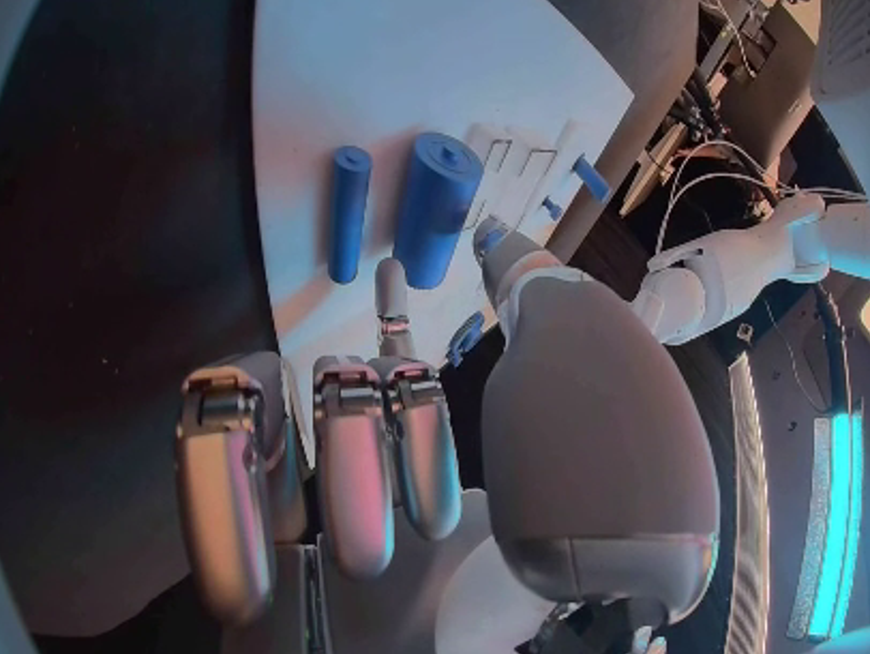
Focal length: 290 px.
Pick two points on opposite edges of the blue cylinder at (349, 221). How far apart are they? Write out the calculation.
Actual size ~ 4.8 cm
Endpoints: (346, 282), (353, 147)
Size in the image = sqrt((353 - 346)**2 + (282 - 147)**2) = 135 px
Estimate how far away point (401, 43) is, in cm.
8.1
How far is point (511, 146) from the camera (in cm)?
15.3
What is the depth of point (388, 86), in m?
0.090
